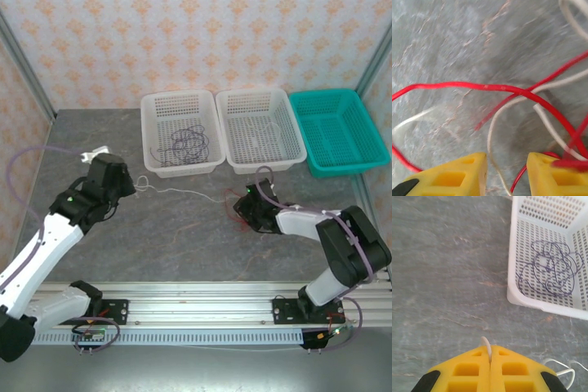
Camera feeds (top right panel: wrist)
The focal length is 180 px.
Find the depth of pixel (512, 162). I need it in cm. 10.1 centimetres.
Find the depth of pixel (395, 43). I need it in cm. 16.2 centimetres.
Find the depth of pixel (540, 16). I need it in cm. 7.6 centimetres.
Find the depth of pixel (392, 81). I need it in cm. 17.7 centimetres.
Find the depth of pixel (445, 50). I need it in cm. 12.1 centimetres.
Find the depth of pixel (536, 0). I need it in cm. 7.6 centimetres.
